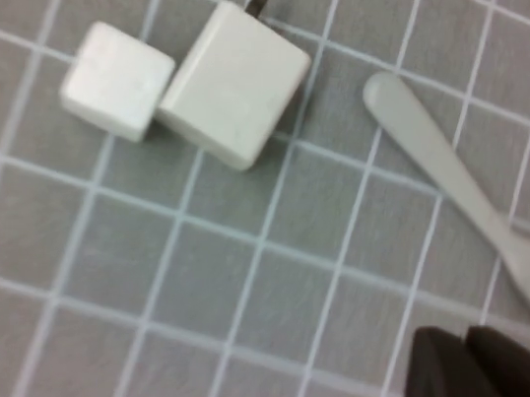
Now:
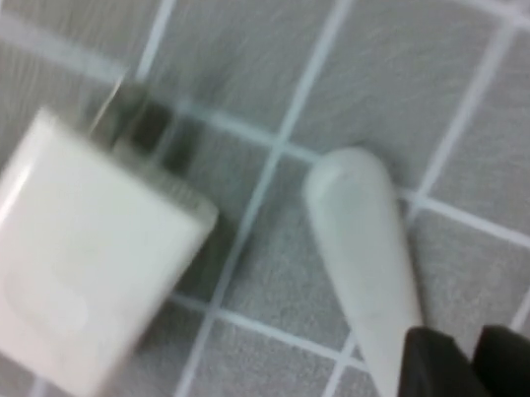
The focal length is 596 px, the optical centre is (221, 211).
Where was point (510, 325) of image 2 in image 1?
[451, 140]
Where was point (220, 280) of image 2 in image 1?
[296, 121]
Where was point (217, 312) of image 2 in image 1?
[296, 141]
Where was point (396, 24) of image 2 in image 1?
out of view
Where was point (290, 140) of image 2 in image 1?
[328, 38]
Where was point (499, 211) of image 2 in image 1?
[435, 75]
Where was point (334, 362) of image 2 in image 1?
[363, 169]
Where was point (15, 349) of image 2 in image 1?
[210, 129]
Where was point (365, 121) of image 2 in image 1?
[364, 28]
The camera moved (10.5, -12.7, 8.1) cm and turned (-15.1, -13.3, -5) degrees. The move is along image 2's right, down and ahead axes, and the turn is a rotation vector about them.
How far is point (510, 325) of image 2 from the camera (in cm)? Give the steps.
In image 1: (451, 140)
Lens distortion: small
Corrected for the turn = (451, 140) rotated by (15.1, 13.3, 5) degrees = (669, -19)
Disparity in y = -19 - 325 = -344 px
Pixels from centre = -19 - 211 = -230 px
Depth = (focal length × move down - pixels from centre × move ahead) / disparity = (596 × (-12.7) - (-230) × 8.1) / (-344) = (-7569.2 - (-1863)) / (-344) = -5706.2 / (-344) = 16.6 cm
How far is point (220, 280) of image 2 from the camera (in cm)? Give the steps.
In image 1: (296, 121)
Lens distortion: small
Corrected for the turn = (296, 121) rotated by (15.1, 13.3, 5) degrees = (473, -48)
Disparity in y = -48 - 280 = -328 px
Pixels from centre = -48 - 211 = -259 px
Depth = (focal length × move down - pixels from centre × move ahead) / disparity = (596 × (-12.7) - (-259) × 8.1) / (-328) = (-7569.2 - (-2097.9)) / (-328) = -5471.3 / (-328) = 16.7 cm
